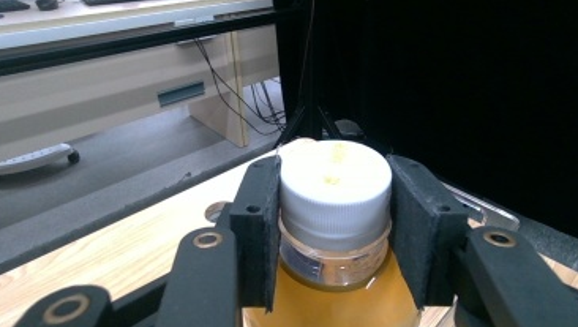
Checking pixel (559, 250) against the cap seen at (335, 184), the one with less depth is the cap seen at (335, 184).
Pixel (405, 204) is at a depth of 8.2cm.
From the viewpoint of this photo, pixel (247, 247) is 7.2cm away.
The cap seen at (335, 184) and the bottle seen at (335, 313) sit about 3.2cm from each other.
